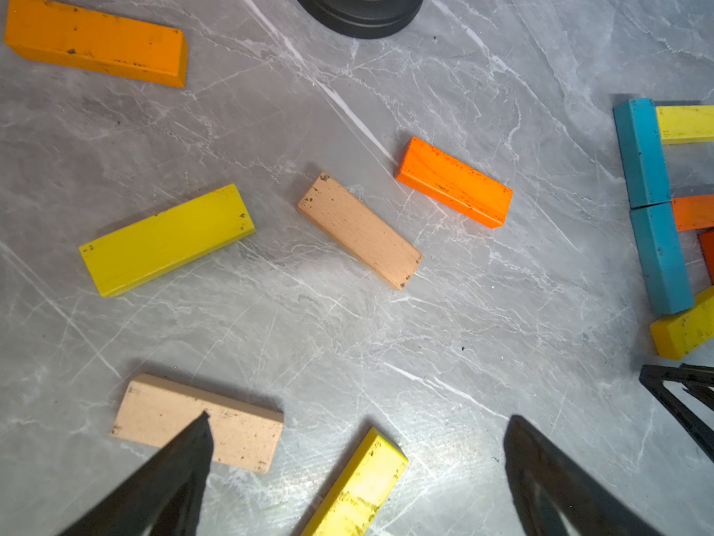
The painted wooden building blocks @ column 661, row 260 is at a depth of 10.1 inches.
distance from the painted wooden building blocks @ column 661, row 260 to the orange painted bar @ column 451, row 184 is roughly 8.1 inches
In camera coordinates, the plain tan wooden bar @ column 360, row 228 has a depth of 7.9 inches.
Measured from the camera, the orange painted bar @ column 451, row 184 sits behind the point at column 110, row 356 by 1.5 inches.
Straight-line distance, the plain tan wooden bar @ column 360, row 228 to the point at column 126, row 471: 7.6 inches.
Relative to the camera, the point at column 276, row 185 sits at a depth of 8.1 inches.
